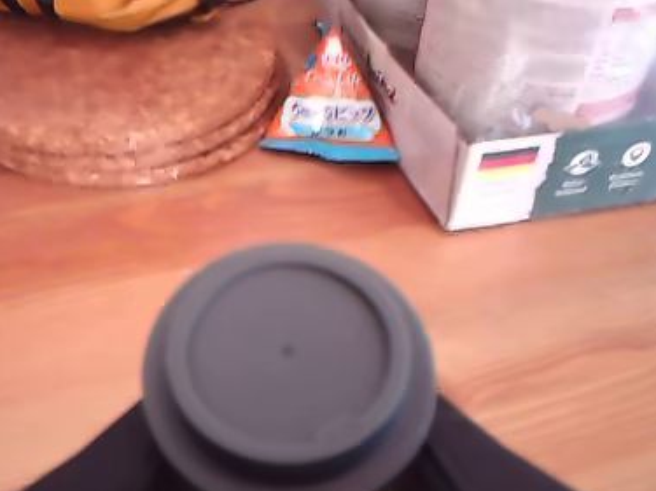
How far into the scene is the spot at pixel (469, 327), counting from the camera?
Approx. 13.0 inches
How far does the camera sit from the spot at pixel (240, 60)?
Approx. 15.8 inches
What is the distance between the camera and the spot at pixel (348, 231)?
Approx. 14.3 inches
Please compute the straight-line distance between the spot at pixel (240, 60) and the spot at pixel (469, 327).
Approx. 7.0 inches
